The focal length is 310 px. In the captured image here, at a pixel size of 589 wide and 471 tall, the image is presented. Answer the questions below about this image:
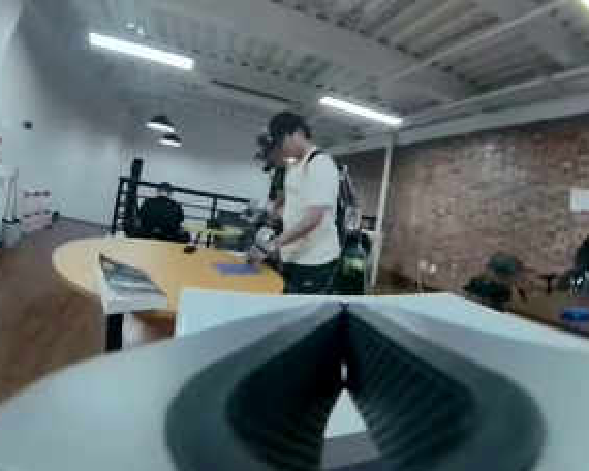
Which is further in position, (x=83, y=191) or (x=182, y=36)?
(x=83, y=191)

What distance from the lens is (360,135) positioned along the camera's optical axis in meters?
4.795

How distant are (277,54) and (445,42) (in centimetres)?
196.1

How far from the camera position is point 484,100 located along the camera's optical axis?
2.699 m

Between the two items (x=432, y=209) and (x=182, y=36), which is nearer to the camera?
(x=182, y=36)

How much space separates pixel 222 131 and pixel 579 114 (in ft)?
15.165

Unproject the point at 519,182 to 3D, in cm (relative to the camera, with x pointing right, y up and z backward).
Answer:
(234.1, 44.6, -272.6)

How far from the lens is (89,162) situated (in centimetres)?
437.4

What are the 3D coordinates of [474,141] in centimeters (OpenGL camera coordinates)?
(220.6, 107.6, -329.5)

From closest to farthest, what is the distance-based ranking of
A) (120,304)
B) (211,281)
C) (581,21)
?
(120,304) → (211,281) → (581,21)

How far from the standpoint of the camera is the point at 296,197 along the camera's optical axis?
5.119 feet

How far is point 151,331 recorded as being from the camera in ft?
6.940

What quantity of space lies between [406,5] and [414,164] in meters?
2.686

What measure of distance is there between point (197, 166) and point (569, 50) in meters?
4.816

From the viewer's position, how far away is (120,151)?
443.5cm

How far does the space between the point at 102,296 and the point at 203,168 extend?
4.080 metres

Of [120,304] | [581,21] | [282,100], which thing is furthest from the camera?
[282,100]

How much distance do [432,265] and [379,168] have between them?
1846 mm

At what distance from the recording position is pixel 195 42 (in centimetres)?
326.0

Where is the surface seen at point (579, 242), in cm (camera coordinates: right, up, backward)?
(246.6, -21.2, -212.9)

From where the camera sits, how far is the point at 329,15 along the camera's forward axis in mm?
2313

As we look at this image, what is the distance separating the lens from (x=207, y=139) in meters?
4.586
